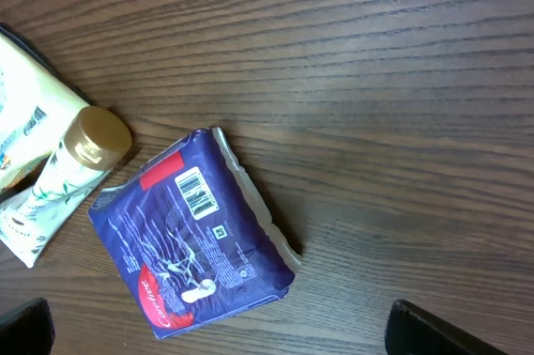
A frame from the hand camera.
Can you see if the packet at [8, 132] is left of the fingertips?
yep
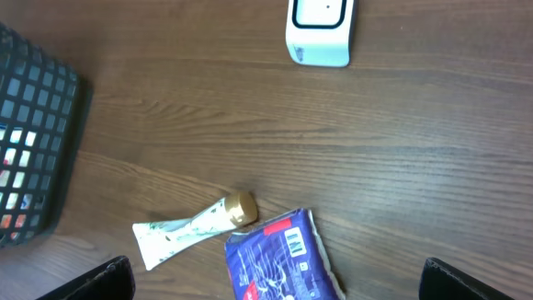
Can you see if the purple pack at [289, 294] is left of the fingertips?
nope
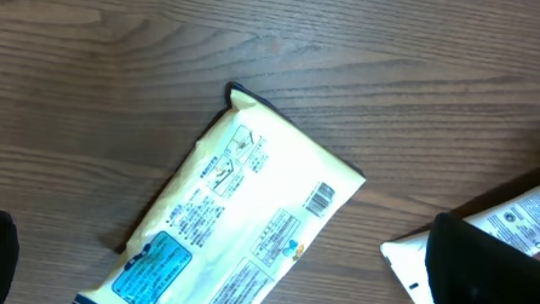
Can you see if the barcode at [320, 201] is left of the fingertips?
nope
